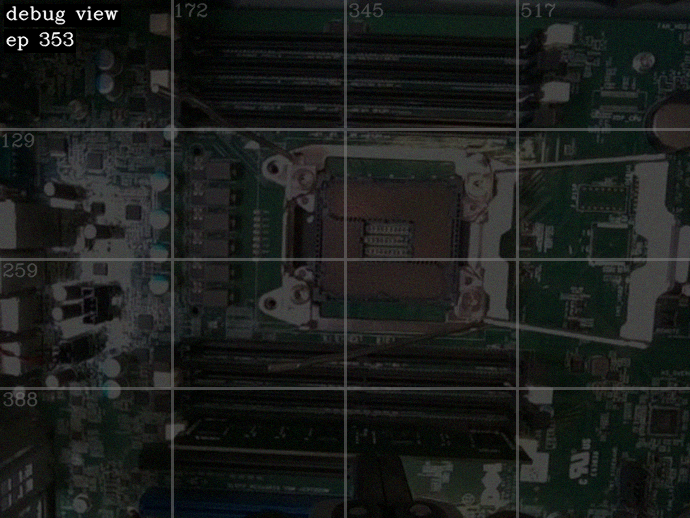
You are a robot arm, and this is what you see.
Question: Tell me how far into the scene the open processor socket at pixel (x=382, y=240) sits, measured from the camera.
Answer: 20.8 centimeters

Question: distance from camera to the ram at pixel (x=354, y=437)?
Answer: 19.6 centimeters

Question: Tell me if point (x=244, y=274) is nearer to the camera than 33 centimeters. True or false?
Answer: true

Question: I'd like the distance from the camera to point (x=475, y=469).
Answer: 21.3 centimeters

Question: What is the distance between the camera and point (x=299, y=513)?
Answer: 20.7 centimeters

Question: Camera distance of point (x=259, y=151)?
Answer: 20.8 centimeters

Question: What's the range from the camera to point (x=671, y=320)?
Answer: 19.9 centimeters

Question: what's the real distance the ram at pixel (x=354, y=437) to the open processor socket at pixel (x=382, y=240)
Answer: 8.0 centimeters

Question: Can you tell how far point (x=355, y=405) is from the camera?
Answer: 20.9 centimeters

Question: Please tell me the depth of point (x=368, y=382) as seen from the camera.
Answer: 20.9 centimeters

